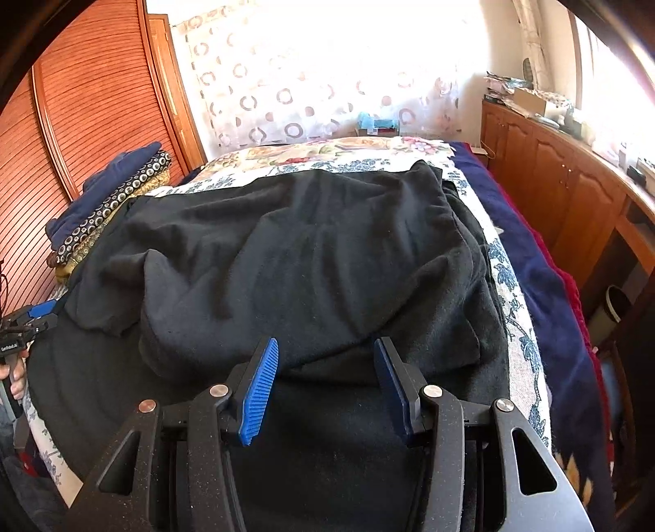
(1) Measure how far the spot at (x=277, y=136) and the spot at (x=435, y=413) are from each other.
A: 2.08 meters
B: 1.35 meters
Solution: A
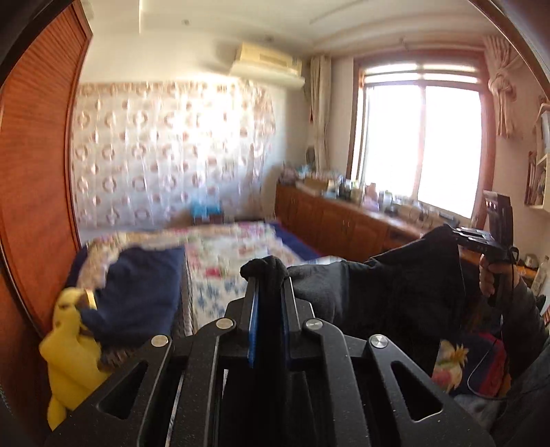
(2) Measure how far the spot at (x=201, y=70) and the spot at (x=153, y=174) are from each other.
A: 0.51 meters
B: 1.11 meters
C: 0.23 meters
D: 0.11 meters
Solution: B
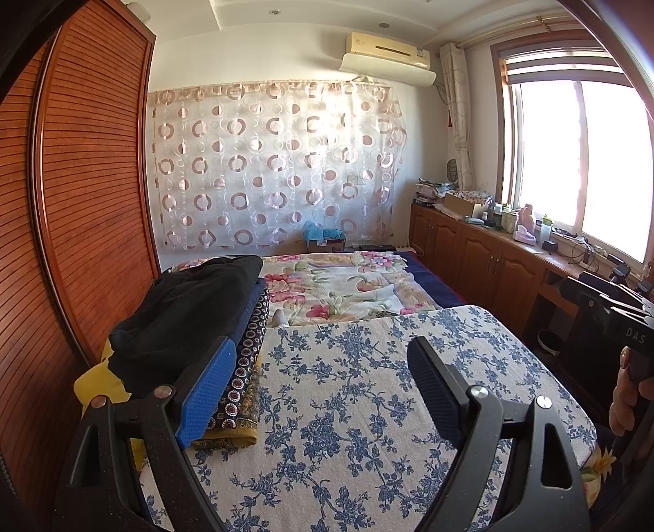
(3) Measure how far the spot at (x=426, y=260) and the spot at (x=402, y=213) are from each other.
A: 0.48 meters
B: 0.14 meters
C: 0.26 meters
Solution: A
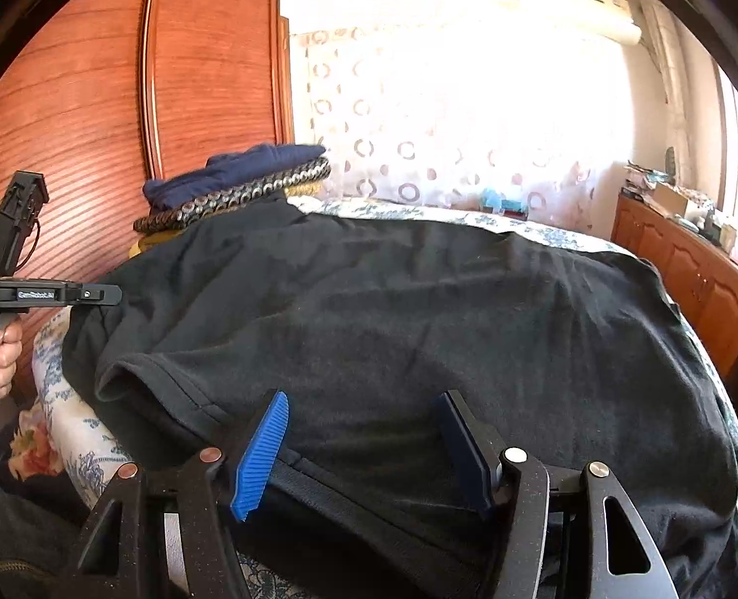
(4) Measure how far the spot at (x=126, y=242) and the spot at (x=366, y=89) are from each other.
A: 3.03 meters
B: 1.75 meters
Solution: B
